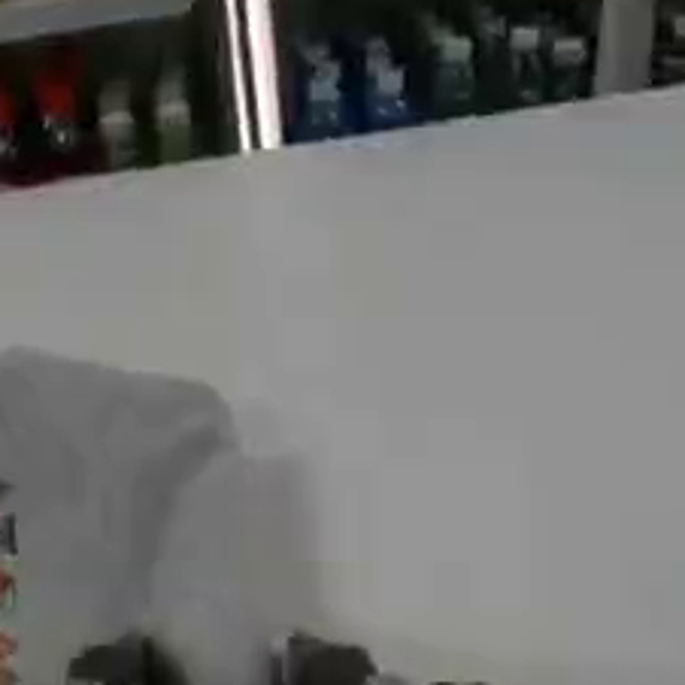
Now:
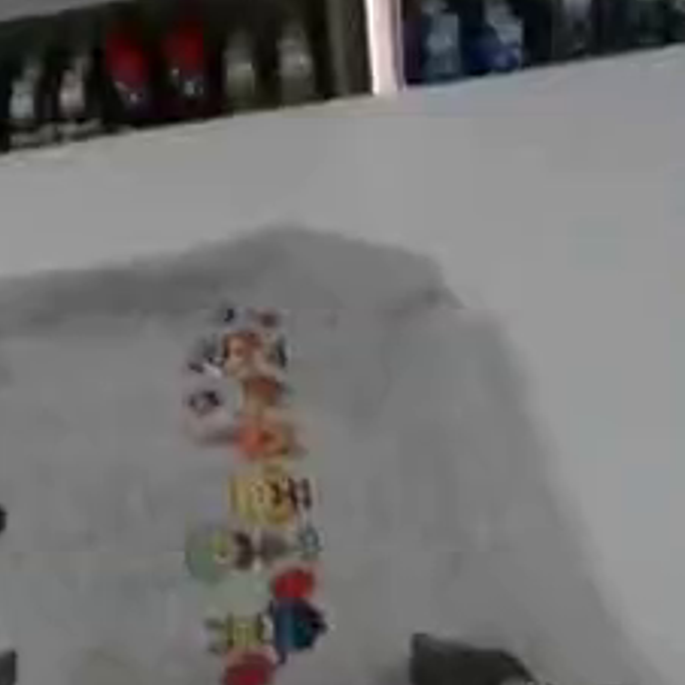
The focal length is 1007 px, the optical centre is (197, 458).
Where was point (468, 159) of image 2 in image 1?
[305, 238]
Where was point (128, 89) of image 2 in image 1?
out of view
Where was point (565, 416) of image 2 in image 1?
[390, 592]
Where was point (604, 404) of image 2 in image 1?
[440, 573]
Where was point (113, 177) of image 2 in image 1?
out of view
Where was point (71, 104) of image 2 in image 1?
out of view
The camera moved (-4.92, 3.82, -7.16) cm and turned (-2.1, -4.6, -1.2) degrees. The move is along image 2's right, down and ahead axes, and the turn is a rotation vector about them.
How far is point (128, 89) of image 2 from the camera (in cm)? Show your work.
In image 1: out of view, so can't triangulate
Estimated depth ≈ 128.8 cm
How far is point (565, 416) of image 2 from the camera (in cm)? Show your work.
In image 1: (390, 592)
Lens distortion: small
Without the rotation = (390, 592) rotated by (2.1, 4.6, 1.2) degrees = (472, 562)
Shift in y = 562 - 416 = 146 px
Pixels from centre = 562 - 458 = 104 px
Depth = (focal length · move down - pixels from centre · move ahead) / shift = (1007 · 3.82 - 104 · (-7.16)) / 146 = (3846.74 - (-744.64)) / 146 = 4591.38 / 146 = 31.4 cm
